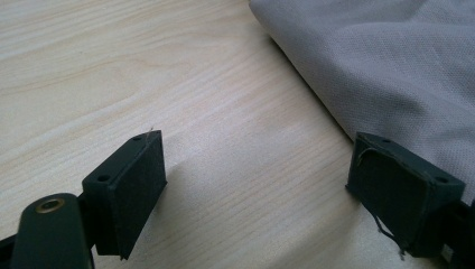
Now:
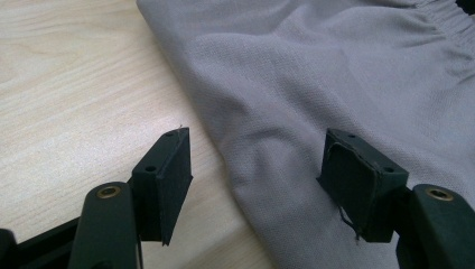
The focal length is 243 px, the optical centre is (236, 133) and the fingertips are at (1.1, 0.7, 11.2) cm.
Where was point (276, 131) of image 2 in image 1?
[464, 132]
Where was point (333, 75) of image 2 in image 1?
out of view
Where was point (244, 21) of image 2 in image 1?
[375, 11]
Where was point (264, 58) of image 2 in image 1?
[426, 46]
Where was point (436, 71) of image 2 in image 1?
out of view
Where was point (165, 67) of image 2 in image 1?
[282, 71]
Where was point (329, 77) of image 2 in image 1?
out of view
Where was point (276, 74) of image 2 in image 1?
[442, 64]
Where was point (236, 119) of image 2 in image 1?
[406, 120]
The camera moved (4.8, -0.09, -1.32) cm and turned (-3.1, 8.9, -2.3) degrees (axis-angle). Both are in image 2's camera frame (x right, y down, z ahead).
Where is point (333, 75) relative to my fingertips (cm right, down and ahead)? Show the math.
In image 1: out of view, so can't triangulate
Depth ≈ 11.2 cm
Right of the camera = (x - centre x) * depth / focal length = (333 - 236) * 11.2 / 243 = 4.5 cm
Down from the camera = (y - centre y) * depth / focal length = (75 - 133) * 11.2 / 243 = -2.7 cm
From the fingertips = (right, down, depth) - fingertips = (4.5, -2.7, 11.2) - (1.1, 0.7, 11.2) = (3.4, -3.4, 0.0) cm
Between the fingers? no
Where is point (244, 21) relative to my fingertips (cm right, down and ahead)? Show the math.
In image 1: (375, 11)
Lens distortion: small
Corrected for the turn = (375, 11) rotated by (3.1, -8.9, 2.3) degrees = (336, 9)
Parallax in x = 336 - 244 = 92 px
Pixels from centre = 336 - 236 = 100 px
Depth = (focal length * move right - pixels from centre * move ahead) / parallax = (243 * 4.8 - 100 * (-1.32)) / 92 = (1166.4 - (-132)) / 92 = 1298.4 / 92 = 14.1 cm
Right of the camera = (x - centre x) * depth / focal length = (244 - 236) * 14.1 / 243 = 0.5 cm
Down from the camera = (y - centre y) * depth / focal length = (21 - 133) * 14.1 / 243 = -6.5 cm
From the fingertips = (right, down, depth) - fingertips = (0.5, -6.5, 14.1) - (1.1, 0.7, 11.2) = (-0.6, -7.2, 2.9) cm
Between the fingers? no
